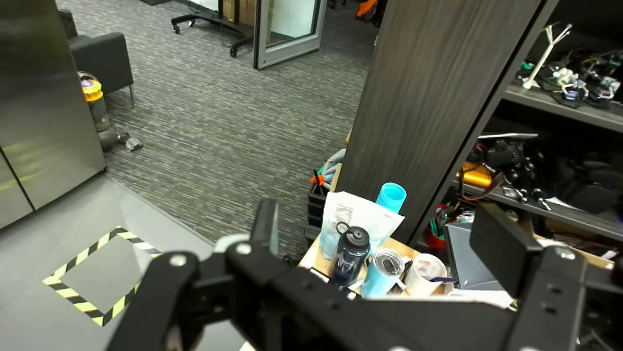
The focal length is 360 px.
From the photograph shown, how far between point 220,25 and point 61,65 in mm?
3062

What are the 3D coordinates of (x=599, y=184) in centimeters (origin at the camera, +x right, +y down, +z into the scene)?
(101.9, 3.2, 126.5)

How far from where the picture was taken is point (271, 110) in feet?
11.364

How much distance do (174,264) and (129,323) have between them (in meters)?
0.022

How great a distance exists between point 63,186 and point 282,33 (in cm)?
322.0

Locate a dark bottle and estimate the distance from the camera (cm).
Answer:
[347,260], 102.5 cm

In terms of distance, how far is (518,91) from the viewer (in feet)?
3.641

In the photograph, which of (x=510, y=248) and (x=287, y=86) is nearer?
(x=510, y=248)

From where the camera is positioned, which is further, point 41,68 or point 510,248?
point 41,68

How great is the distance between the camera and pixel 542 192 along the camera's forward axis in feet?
4.265

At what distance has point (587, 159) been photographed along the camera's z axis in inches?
51.74

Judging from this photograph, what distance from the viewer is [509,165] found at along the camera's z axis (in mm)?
1359

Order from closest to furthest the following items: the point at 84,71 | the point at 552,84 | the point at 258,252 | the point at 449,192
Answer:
1. the point at 258,252
2. the point at 552,84
3. the point at 449,192
4. the point at 84,71

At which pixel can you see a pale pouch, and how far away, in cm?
[352,215], 104.5 cm

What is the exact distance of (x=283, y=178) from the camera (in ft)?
9.151

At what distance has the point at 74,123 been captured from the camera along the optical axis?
206.5 cm

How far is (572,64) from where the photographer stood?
3.956ft

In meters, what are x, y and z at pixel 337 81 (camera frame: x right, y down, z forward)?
(0.290, -1.093, 4.134)

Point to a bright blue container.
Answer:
(391,194)

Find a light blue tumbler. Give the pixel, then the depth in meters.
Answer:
(380, 280), 1.008 meters

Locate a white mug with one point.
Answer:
(419,279)

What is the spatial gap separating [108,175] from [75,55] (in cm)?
84.0
